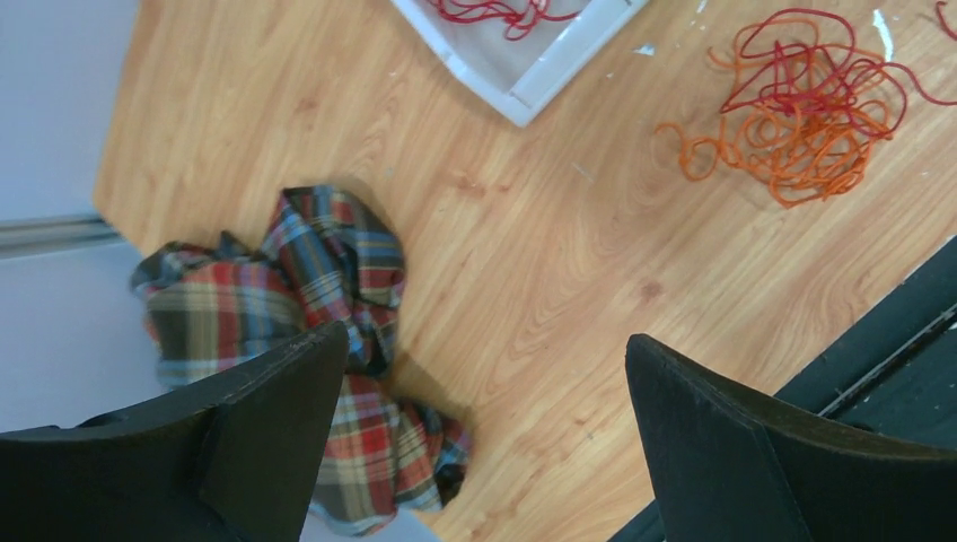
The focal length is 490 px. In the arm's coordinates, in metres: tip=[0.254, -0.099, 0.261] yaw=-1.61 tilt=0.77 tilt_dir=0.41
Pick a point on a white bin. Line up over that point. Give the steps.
White bin: at (536, 67)
Spot straight below the gripper: (615, 243)
Error right in the image ≈ -0.052 m
Error up in the image ≈ 0.121 m
Image right, in the arm's axes = (cos(yaw), sin(yaw)) = (cos(-1.61), sin(-1.61)) = (-0.039, -0.999)
Image up, in the arm's axes = (-sin(yaw), cos(yaw)) = (0.999, -0.039)
Move = error right × image right + error up × image up = -0.052 × (-0.039, -0.999) + 0.121 × (0.999, -0.039) = (0.123, 0.047) m
New position = tip + move = (0.254, -0.099) + (0.123, 0.047) = (0.377, -0.052) m
Distance to move = √(0.123² + 0.047²) = 0.132 m
Lined up already (within 0.02 m)? 0.132 ≥ 0.02, so no
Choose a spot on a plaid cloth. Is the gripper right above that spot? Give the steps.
Plaid cloth: at (234, 298)
Spot straight below the gripper: (615, 243)
Error right in the image ≈ -0.291 m
Error up in the image ≈ -0.054 m
Image right, in the arm's axes = (cos(yaw), sin(yaw)) = (cos(-1.61), sin(-1.61)) = (-0.039, -0.999)
Image up, in the arm's axes = (-sin(yaw), cos(yaw)) = (0.999, -0.039)
Move = error right × image right + error up × image up = -0.291 × (-0.039, -0.999) + (-0.054) × (0.999, -0.039) = (-0.043, 0.293) m
New position = tip + move = (0.254, -0.099) + (-0.043, 0.293) = (0.211, 0.194) m
Distance to move = √((-0.043)² + 0.293²) = 0.296 m
Lined up (within 0.02 m)? 0.296 ≥ 0.02, so no
